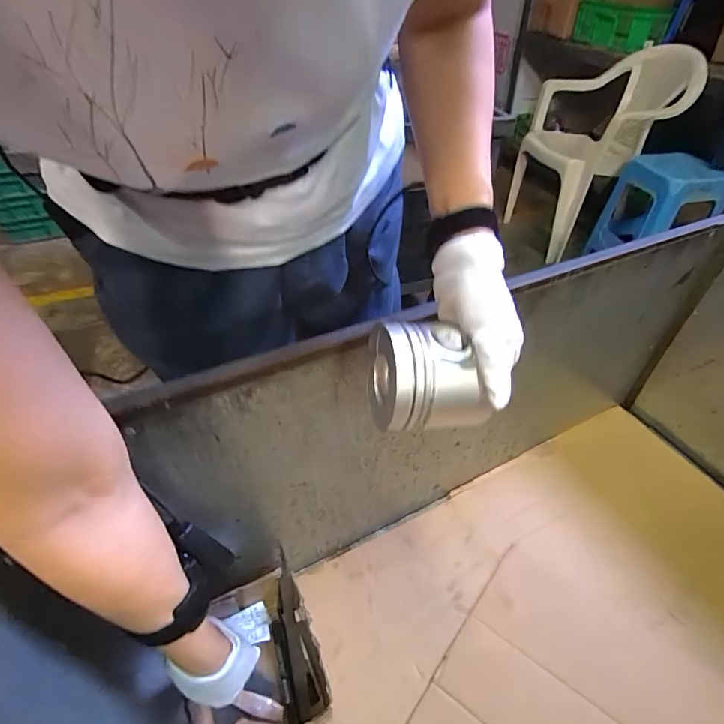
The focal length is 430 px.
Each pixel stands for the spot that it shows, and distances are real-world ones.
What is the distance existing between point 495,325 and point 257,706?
0.606 metres

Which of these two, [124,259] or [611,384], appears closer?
[124,259]

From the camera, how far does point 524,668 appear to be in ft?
1.951

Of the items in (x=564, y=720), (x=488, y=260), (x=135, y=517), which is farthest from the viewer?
(x=564, y=720)

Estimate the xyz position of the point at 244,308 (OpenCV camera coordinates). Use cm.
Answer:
(-12.9, -5.6, 50.4)

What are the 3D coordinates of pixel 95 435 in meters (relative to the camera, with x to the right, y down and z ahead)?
(-0.159, 0.046, 0.270)

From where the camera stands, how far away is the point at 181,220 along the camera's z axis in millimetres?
407

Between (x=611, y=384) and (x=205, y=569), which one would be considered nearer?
(x=205, y=569)

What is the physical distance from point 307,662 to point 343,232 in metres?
0.578

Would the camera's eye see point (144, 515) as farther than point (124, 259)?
No

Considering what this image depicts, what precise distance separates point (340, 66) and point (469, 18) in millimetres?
183

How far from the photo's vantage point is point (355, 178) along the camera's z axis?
1.503 ft

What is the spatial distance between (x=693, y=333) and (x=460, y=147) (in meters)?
0.720

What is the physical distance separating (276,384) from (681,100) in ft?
6.571

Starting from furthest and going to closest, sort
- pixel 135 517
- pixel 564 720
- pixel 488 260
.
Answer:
pixel 564 720, pixel 488 260, pixel 135 517

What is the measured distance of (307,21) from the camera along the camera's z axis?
22.4 centimetres

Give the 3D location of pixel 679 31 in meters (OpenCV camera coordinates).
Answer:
(1.276, -1.309, 1.762)

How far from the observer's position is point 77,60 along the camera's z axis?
198 mm

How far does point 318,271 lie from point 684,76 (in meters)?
1.936

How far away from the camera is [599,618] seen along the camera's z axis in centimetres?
65.0

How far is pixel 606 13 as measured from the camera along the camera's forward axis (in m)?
1.910

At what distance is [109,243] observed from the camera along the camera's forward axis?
432mm

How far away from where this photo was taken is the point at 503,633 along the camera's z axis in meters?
0.623
